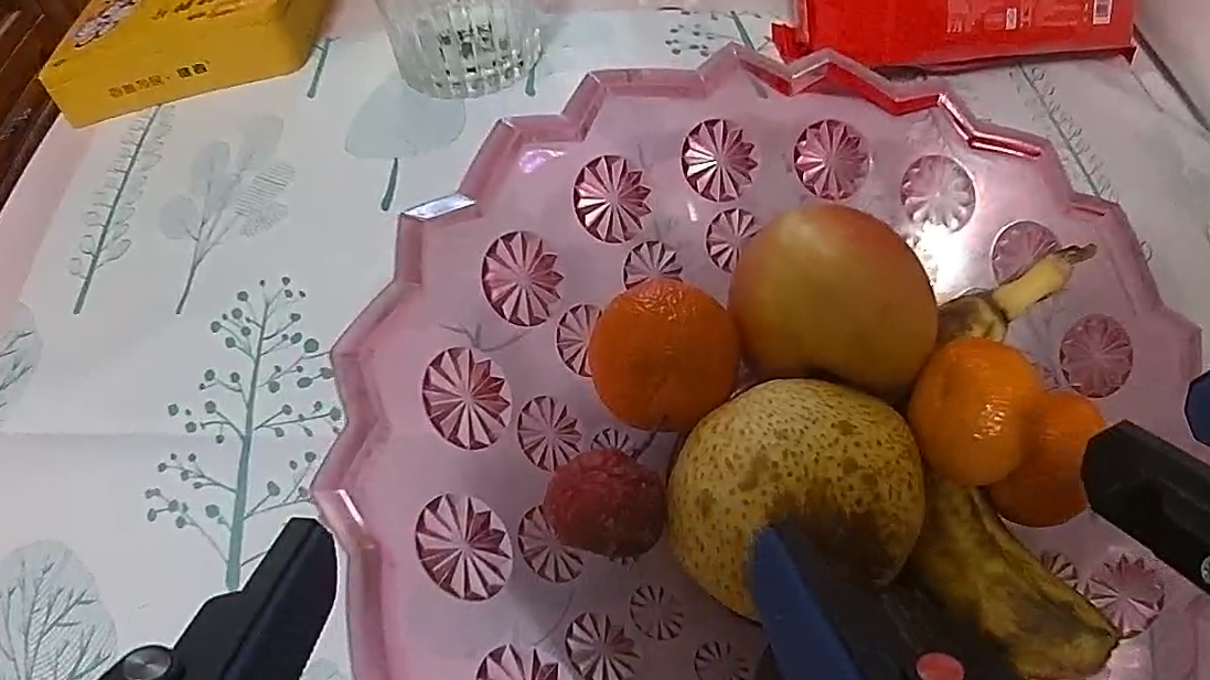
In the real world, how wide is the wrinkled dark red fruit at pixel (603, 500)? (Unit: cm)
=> roughly 3.1 cm
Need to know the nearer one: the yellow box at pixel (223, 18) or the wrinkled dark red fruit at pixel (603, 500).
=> the wrinkled dark red fruit
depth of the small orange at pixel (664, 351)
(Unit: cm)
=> roughly 18.9 cm
